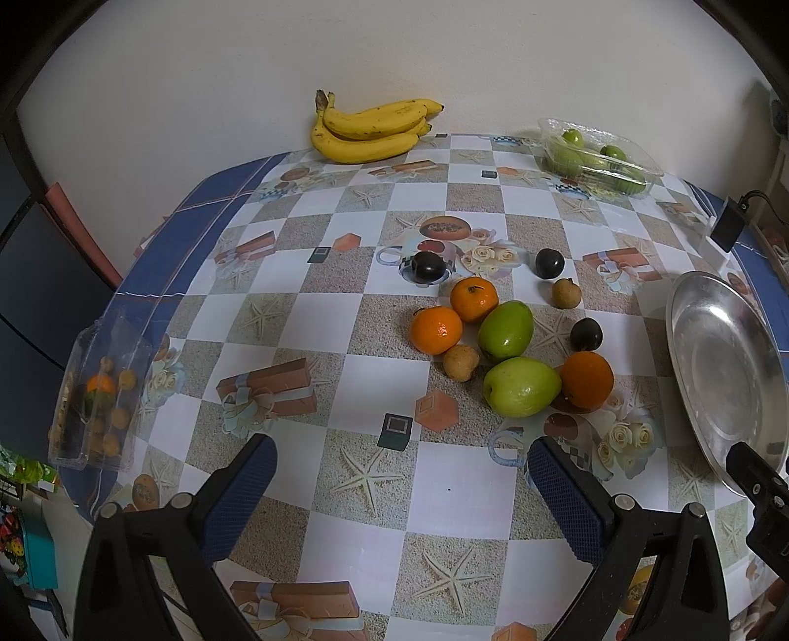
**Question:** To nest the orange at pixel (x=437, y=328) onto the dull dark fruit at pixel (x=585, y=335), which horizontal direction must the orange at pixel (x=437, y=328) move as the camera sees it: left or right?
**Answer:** right

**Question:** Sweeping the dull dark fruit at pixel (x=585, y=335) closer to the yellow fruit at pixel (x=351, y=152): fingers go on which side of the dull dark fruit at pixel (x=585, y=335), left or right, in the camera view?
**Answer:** right

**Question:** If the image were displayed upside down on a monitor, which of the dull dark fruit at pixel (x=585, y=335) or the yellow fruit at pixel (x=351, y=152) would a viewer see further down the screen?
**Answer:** the yellow fruit

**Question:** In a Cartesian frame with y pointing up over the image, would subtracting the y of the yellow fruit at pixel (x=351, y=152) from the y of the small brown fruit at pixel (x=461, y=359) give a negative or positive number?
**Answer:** negative

